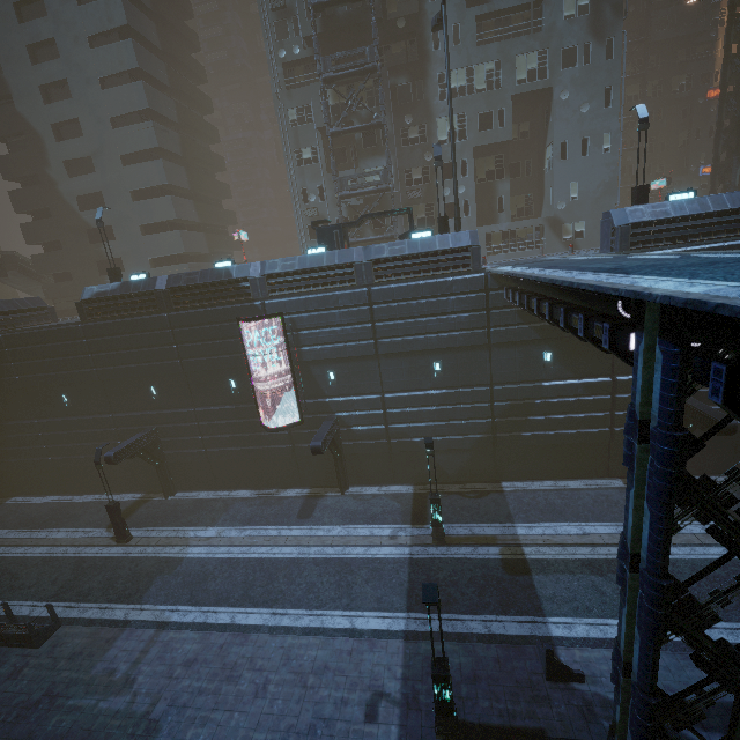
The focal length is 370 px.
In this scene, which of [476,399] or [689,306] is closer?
[689,306]

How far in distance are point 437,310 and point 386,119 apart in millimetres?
18573

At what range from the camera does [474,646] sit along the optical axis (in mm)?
12734

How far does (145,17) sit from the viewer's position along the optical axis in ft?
106

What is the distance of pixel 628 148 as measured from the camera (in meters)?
47.2

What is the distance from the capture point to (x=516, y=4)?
1040 inches

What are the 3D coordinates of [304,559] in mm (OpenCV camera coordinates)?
(-3134, 9069, 17750)

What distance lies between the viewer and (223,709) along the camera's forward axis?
11.9 meters

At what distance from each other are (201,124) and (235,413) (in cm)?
3491

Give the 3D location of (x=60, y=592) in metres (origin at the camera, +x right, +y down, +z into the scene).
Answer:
(-14.82, 10.67, 17.73)

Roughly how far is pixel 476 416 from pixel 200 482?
18576 millimetres

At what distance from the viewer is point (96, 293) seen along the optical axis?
887 inches

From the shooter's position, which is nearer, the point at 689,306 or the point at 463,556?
the point at 689,306

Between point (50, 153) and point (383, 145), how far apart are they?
31.2 m

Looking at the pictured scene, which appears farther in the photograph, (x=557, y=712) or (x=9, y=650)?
(x=9, y=650)

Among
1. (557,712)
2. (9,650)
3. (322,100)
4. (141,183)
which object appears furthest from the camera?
(141,183)

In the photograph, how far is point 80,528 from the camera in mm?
22609

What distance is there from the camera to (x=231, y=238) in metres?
43.7

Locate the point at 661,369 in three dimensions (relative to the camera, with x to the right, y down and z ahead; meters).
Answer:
(4.79, -0.01, 6.07)

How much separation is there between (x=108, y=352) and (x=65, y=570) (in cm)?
1218

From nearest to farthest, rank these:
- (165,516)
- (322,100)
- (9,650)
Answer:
(9,650)
(165,516)
(322,100)

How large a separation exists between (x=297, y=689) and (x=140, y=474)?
19.2m

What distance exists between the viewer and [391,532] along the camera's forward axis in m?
18.8
